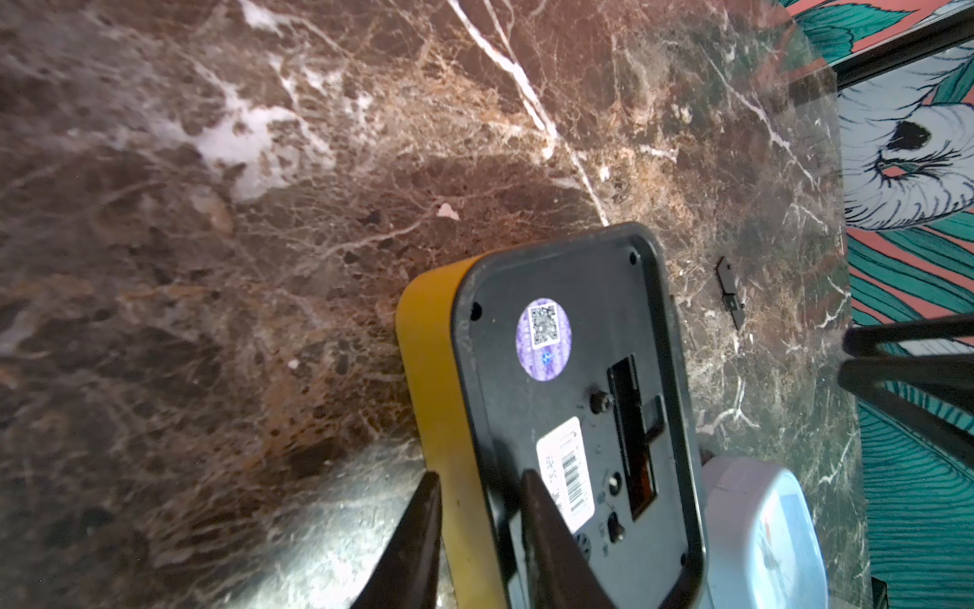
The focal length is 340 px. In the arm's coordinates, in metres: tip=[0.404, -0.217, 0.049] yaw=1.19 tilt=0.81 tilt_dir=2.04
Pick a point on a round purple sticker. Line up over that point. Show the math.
Round purple sticker: at (543, 339)
Going straight down, the gripper lands at: (478, 488)
Error right in the picture ≈ 0.019 m
Error up in the picture ≈ 0.039 m
Picture right, in the arm's axes = (cos(yaw), sin(yaw)) = (cos(1.19), sin(1.19)) = (0.372, 0.928)
Picture up, in the arm's axes = (-sin(yaw), cos(yaw)) = (-0.928, 0.372)
Move = error right · picture right + error up · picture up = 0.019 · (0.372, 0.928) + 0.039 · (-0.928, 0.372) = (-0.029, 0.032) m
New position = tip + move = (0.404, -0.217) + (-0.029, 0.032) = (0.375, -0.185) m
Length of the move = √((-0.029)² + 0.032²) = 0.043 m
Already lined up (within 0.02 m)? 0.043 ≥ 0.02, so no
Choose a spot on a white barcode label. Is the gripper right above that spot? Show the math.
White barcode label: at (563, 462)
Going straight down, the gripper lands at: (478, 488)
Error right in the picture ≈ 0.028 m
Error up in the picture ≈ 0.003 m
Picture right, in the arm's axes = (cos(yaw), sin(yaw)) = (cos(1.19), sin(1.19)) = (0.372, 0.928)
Picture up, in the arm's axes = (-sin(yaw), cos(yaw)) = (-0.928, 0.372)
Move = error right · picture right + error up · picture up = 0.028 · (0.372, 0.928) + 0.003 · (-0.928, 0.372) = (0.008, 0.027) m
New position = tip + move = (0.404, -0.217) + (0.008, 0.027) = (0.412, -0.190) m
Length of the move = √(0.008² + 0.027²) = 0.028 m
Lined up (within 0.02 m)? 0.028 ≥ 0.02, so no
